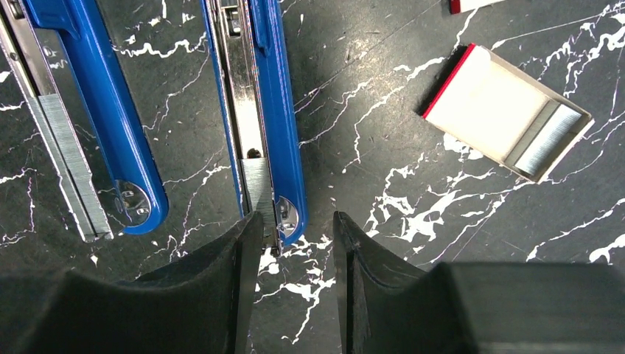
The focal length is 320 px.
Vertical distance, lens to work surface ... 16.3 centimeters.
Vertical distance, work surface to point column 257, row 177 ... 2.8 centimeters.
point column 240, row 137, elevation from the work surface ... 2.8 centimeters.
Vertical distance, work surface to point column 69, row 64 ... 1.9 centimeters.
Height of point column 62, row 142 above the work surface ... 2.8 centimeters.
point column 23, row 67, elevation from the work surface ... 2.8 centimeters.
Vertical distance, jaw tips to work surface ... 3.1 centimeters.
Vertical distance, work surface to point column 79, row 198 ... 3.1 centimeters.
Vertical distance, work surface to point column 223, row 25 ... 2.8 centimeters.
